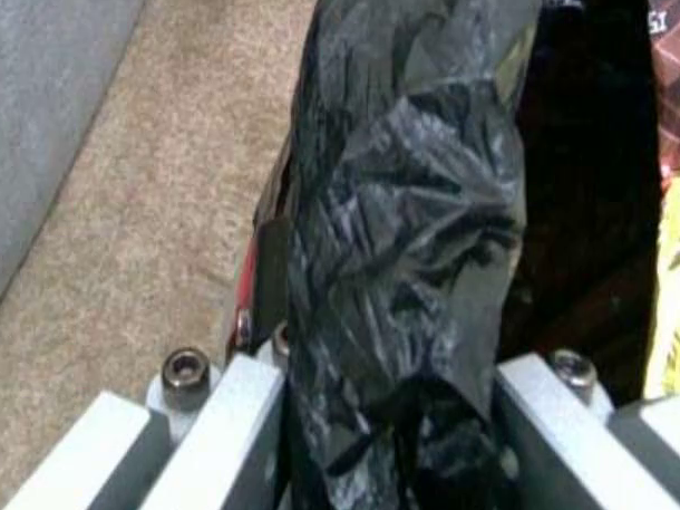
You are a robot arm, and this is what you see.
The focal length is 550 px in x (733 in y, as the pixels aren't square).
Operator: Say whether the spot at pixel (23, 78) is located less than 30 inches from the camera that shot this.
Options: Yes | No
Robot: Yes
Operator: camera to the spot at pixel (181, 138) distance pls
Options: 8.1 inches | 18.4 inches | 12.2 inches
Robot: 18.4 inches
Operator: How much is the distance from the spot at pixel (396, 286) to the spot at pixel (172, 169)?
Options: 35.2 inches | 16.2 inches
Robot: 16.2 inches
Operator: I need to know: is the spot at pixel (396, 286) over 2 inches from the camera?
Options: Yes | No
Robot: Yes
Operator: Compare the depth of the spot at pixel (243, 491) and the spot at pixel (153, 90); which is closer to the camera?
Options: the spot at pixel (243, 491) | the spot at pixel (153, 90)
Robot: the spot at pixel (243, 491)
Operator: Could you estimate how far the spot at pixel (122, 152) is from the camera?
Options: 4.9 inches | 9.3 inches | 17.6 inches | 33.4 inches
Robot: 17.6 inches
